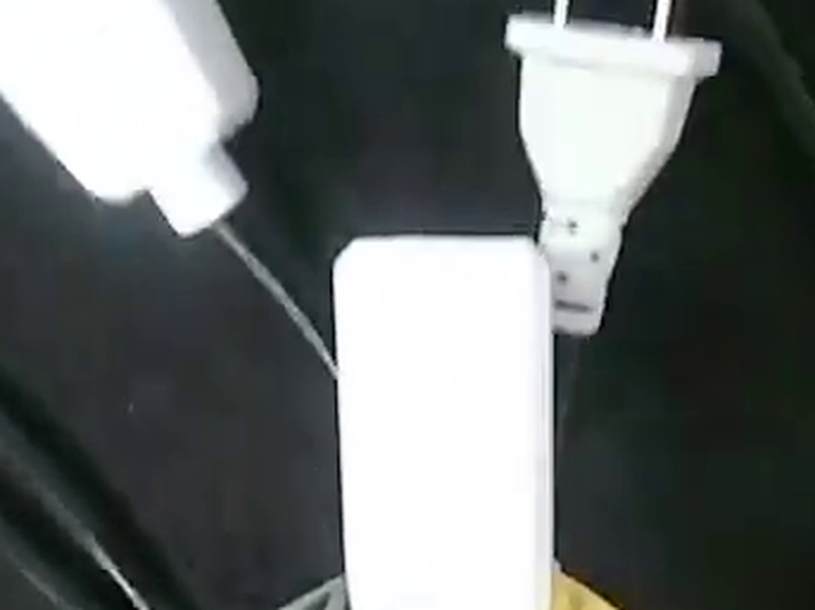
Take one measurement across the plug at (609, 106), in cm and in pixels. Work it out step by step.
Real size ≈ 1.9 cm
Edges: (519, 120), (691, 95)
Size in pixels = √((691 - 519)² + (120 - 95)²) = 174 px
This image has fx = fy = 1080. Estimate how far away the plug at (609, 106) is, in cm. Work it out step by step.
Depth = focal length × real size / size in pixels = 1080 × 1.9 / 174 = 11.8 cm
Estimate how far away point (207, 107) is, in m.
0.120
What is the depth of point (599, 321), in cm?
14.3
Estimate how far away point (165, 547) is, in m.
0.156
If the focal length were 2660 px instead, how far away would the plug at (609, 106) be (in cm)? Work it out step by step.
Depth = focal length × real size / size in pixels = 2660 × 1.9 / 174 = 29.0 cm
